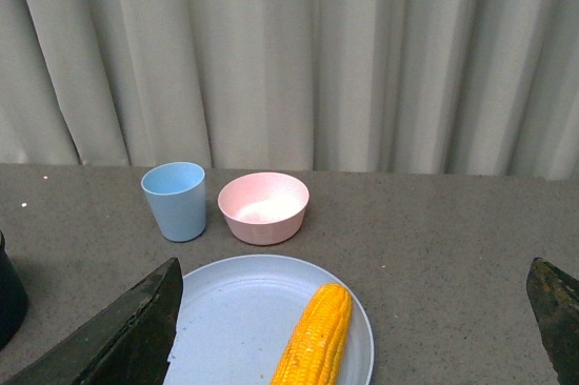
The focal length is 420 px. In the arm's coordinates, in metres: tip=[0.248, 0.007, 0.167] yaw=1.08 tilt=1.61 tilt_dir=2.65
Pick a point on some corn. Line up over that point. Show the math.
Corn: pixel (310, 352)
Spot straight below the gripper: below the picture
Error right in the picture ≈ -0.015 m
Error up in the picture ≈ 0.160 m
Picture right, in the arm's axes = (cos(yaw), sin(yaw)) = (cos(1.08), sin(1.08)) = (0.471, 0.882)
Picture up, in the arm's axes = (-sin(yaw), cos(yaw)) = (-0.882, 0.471)
Move = error right × picture right + error up × picture up = -0.015 × (0.471, 0.882) + 0.160 × (-0.882, 0.471) = (-0.148, 0.062) m
Target = tip + move = (0.248, 0.007) + (-0.148, 0.062) = (0.100, 0.069) m
Length of the move = √((-0.148)² + 0.062²) = 0.160 m
Lined up before the move (within 0.02 m)? 0.160 ≥ 0.02, so no
